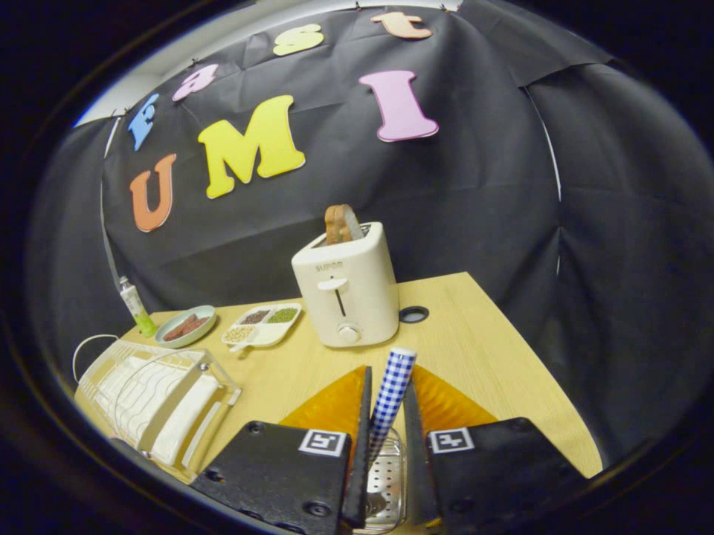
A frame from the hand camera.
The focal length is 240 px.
How far off is the white toaster at pixel [348, 293] from the desk at pixel [497, 350] in centimeters? Answer: It's about 21.4 cm.
How far into the scene is the spoon at pixel [390, 393], counting from the camera in centimeters? Answer: 9.9 cm, roughly.
Could you estimate how far the orange plate at pixel [449, 405] is from the camera in centimeters? Answer: The orange plate at pixel [449, 405] sits about 8.3 cm away.
For this image, determine the depth of the white toaster at pixel [348, 293]. Give it in centimeters. Answer: 30.8 cm.
Measure the spoon at pixel [390, 393] to the spot at pixel [216, 181], straight line. Give it in centimeters. Answer: About 79.1 cm apart.
